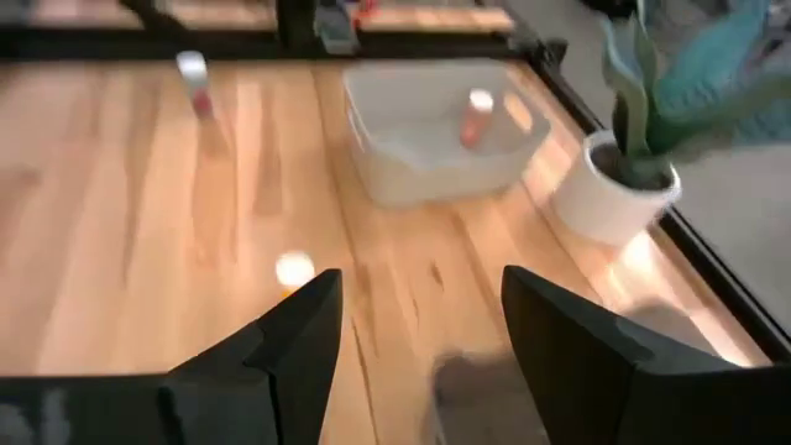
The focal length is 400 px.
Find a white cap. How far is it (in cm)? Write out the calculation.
Location: (294, 271)
Opposite edges: (277, 278), (311, 260)
Apparent span = √((311 - 277)² + (278 - 260)²) = 38 px
Real span ≈ 2.7 cm
Distance from the camera = focal length · real span / apparent span = 400 · 2.7 / 38 = 28.4 cm
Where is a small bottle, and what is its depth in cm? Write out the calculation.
Location: (476, 118)
Opposite edges: (467, 148), (484, 91)
Apparent span = √((484 - 467)² + (148 - 91)²) = 59 px
Real span ≈ 6.9 cm
Distance from the camera = focal length · real span / apparent span = 400 · 6.9 / 59 = 46.8 cm
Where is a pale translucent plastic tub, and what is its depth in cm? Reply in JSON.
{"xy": [418, 167], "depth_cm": 37.2}
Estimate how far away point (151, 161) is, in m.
0.415
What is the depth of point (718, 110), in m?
0.277
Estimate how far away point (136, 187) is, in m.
0.391
